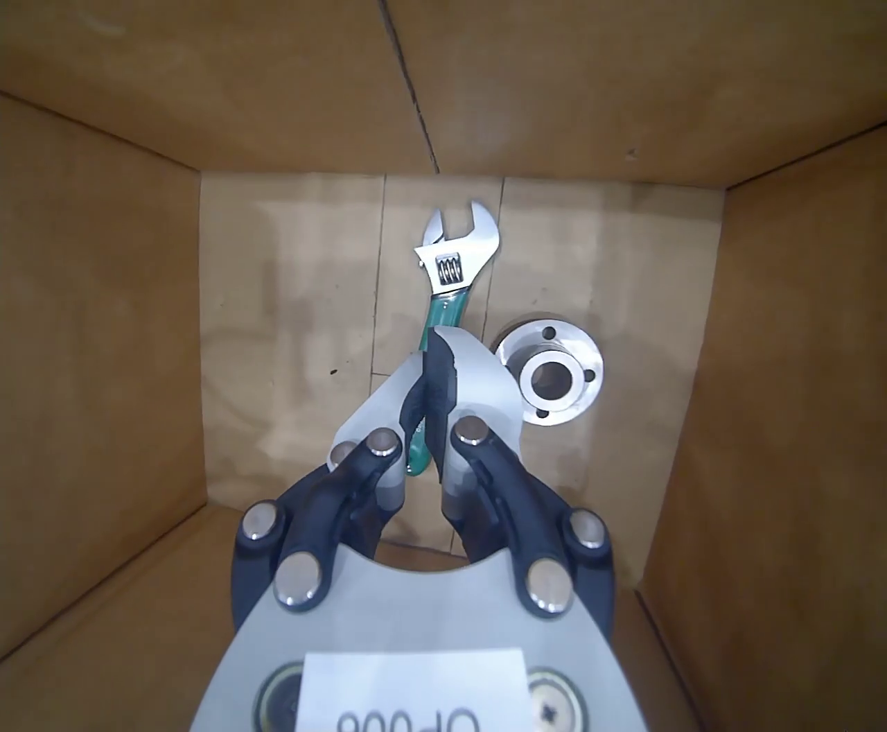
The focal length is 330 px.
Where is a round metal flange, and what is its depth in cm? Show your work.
Position in the image: (556, 362)
Edge pixels: (533, 320), (575, 417)
Size in pixels = sqrt((575 - 533)^2 + (417 - 320)^2) = 106 px
Physical size: about 5.7 cm
Depth = focal length * physical size / size in pixels = 330 * 5.7 / 106 = 17.7 cm
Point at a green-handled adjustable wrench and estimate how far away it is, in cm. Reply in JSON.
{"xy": [454, 263], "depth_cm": 17.8}
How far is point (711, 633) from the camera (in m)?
0.131
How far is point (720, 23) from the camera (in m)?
0.063
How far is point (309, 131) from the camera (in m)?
0.137
